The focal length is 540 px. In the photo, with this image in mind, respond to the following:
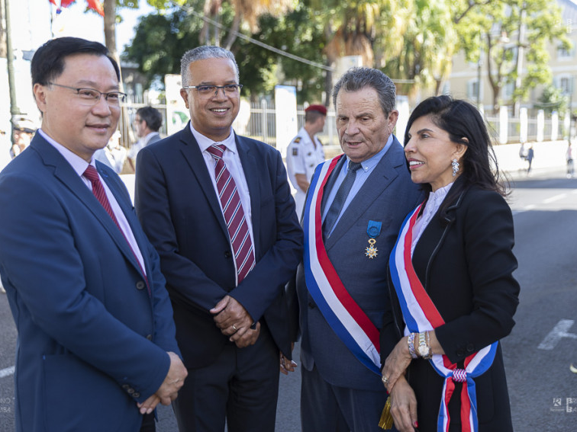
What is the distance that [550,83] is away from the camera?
154 ft

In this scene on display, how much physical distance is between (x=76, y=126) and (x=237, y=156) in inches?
34.8

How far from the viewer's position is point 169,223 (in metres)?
2.27

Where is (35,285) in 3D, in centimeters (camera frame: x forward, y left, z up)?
(150, 71, -19)

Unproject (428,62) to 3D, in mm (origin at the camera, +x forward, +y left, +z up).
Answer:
(21284, -5527, 6087)

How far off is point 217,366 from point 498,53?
125 ft

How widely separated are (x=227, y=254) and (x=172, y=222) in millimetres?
272

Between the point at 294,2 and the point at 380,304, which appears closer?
the point at 380,304

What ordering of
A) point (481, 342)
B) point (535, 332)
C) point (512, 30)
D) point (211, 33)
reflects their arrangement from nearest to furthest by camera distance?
point (481, 342)
point (535, 332)
point (211, 33)
point (512, 30)

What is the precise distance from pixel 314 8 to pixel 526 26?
2232 cm

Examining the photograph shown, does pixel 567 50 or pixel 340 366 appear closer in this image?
pixel 340 366

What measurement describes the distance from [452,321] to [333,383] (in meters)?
0.67

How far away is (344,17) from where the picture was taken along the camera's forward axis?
59.8 ft

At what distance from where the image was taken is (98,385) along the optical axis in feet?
5.45

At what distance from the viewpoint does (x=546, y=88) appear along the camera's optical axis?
47.2m

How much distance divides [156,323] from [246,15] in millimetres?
18105

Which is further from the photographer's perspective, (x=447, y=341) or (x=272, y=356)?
(x=272, y=356)

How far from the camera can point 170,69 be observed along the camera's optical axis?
1132 inches

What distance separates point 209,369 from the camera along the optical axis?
2323 mm

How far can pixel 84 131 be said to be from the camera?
5.70ft

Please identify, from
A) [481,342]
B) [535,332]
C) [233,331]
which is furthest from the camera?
[535,332]

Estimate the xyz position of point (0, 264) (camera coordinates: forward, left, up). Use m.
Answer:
(1.57, 0.85, -0.14)

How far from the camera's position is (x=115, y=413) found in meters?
1.70
